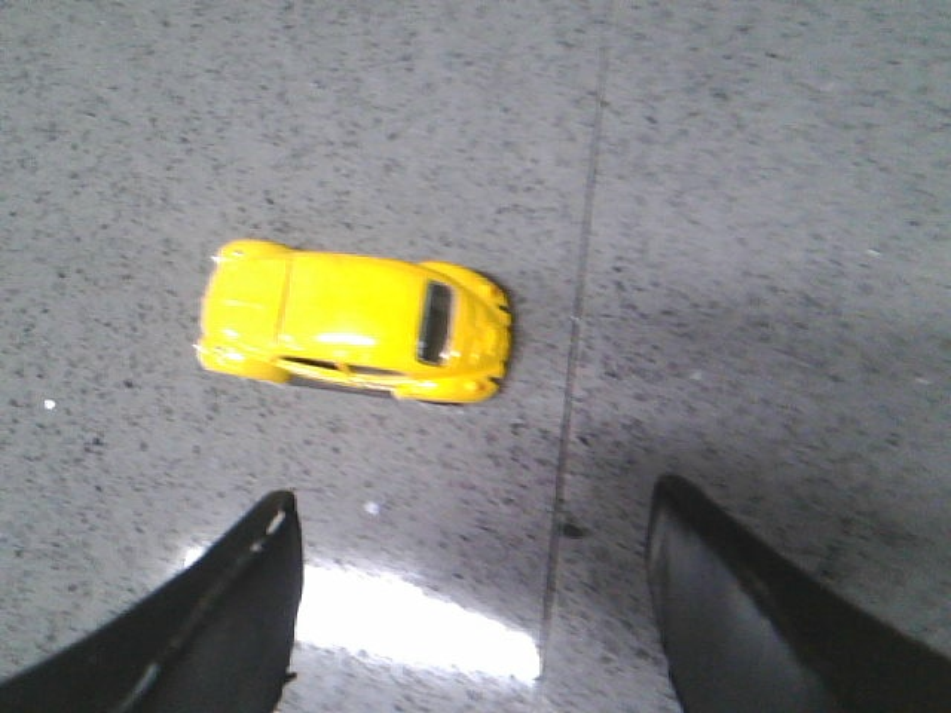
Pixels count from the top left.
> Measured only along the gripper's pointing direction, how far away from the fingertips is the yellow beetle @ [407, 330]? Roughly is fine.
I'd say 11 cm.
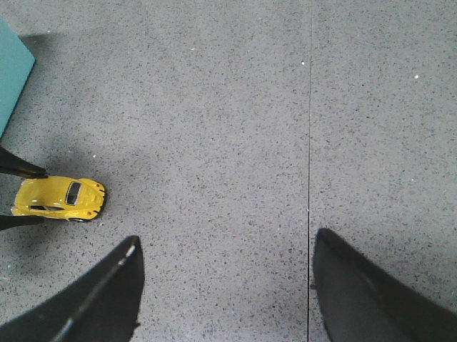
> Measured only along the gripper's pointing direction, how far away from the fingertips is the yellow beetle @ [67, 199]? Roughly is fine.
I'd say 23 cm.
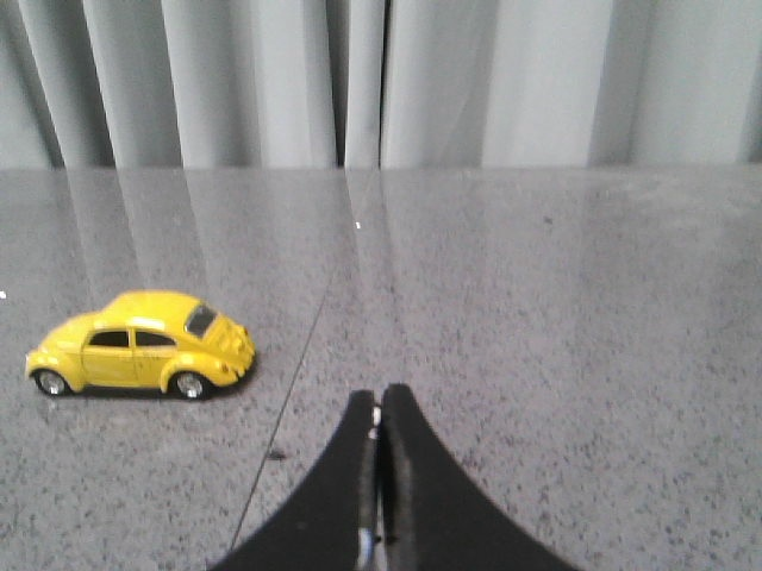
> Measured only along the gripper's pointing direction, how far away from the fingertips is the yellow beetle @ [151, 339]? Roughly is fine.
I'd say 15 cm.
